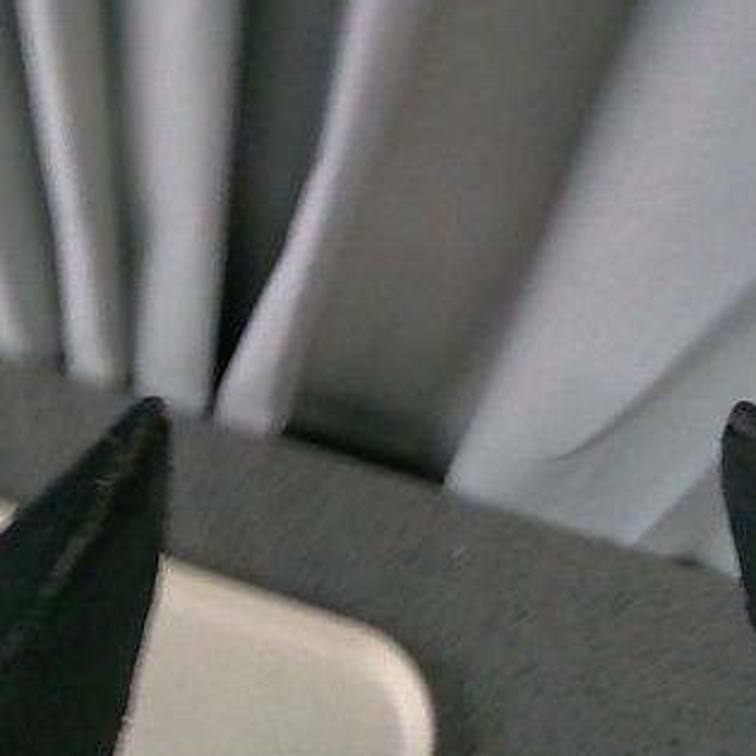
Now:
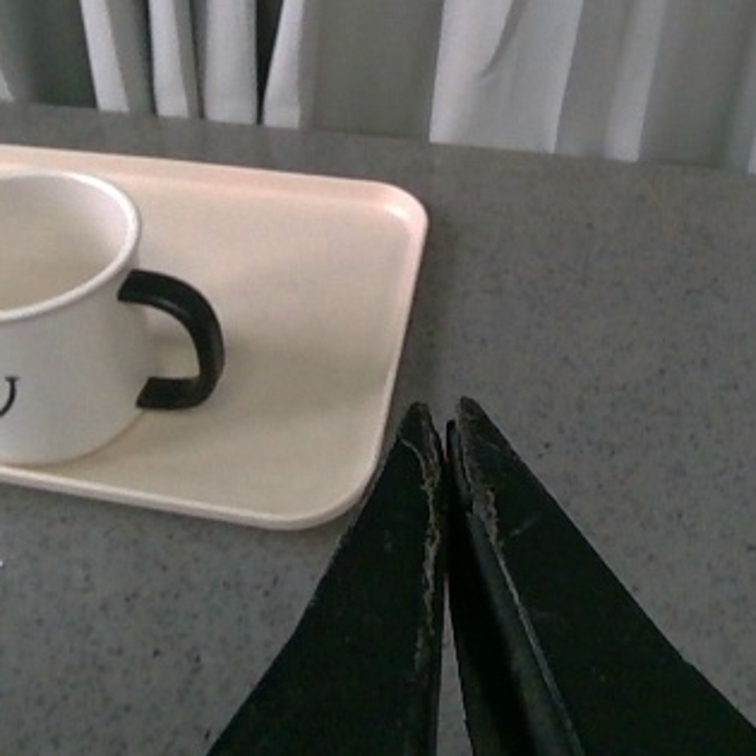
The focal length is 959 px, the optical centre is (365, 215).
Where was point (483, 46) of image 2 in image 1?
[560, 440]
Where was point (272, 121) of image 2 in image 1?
[229, 418]
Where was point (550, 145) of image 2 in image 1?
[630, 537]
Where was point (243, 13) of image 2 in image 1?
[198, 298]
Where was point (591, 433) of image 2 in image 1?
out of view
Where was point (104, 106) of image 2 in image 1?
out of view
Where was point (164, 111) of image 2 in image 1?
[76, 367]
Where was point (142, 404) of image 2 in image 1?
out of view
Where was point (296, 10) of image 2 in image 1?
[277, 325]
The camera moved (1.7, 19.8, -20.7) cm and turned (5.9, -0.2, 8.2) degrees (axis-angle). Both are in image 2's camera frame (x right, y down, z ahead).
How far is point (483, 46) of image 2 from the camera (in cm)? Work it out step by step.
Match in image 1: (560, 440)
Lens distortion: small
Without the rotation = (560, 440) rotated by (-5.9, 0.2, -8.2) degrees = (607, 515)
Parallax in y = 515 - 46 = 469 px
Pixels from centre = 515 - 215 = 300 px
Depth = (focal length * move down - pixels from centre * move ahead) / parallax = (959 * 19.8 - 300 * (-20.7)) / 469 = (18988.2 - (-6210)) / 469 = 25198.2 / 469 = 53.7 cm
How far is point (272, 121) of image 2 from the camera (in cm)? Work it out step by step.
Match in image 1: (229, 418)
Lens distortion: small
Without the rotation = (229, 418) rotated by (-5.9, 0.2, -8.2) degrees = (267, 541)
Parallax in y = 541 - 121 = 420 px
Pixels from centre = 541 - 215 = 326 px
Depth = (focal length * move down - pixels from centre * move ahead) / parallax = (959 * 19.8 - 326 * (-20.7)) / 420 = (18988.2 - (-6748.2)) / 420 = 25736.4 / 420 = 61.3 cm
